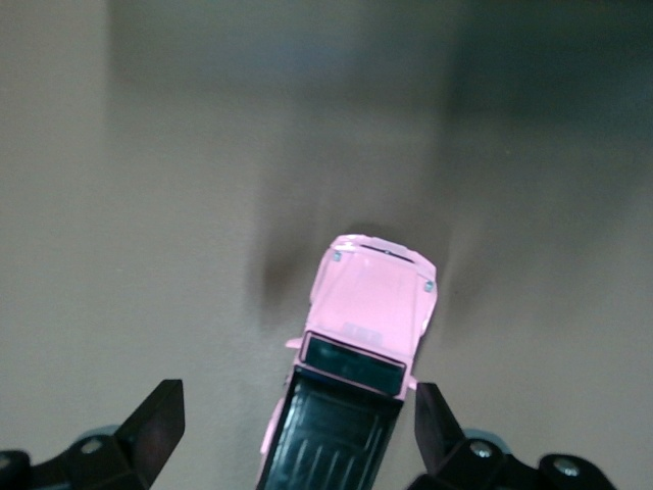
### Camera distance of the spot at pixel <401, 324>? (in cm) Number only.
14.2

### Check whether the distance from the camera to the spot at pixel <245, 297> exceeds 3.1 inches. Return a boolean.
true

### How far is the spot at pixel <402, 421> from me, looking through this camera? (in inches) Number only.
7.2

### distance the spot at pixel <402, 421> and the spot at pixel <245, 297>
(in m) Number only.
0.093

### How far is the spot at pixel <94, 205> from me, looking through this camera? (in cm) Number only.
18.5

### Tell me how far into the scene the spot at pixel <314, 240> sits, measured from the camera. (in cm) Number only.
17.4

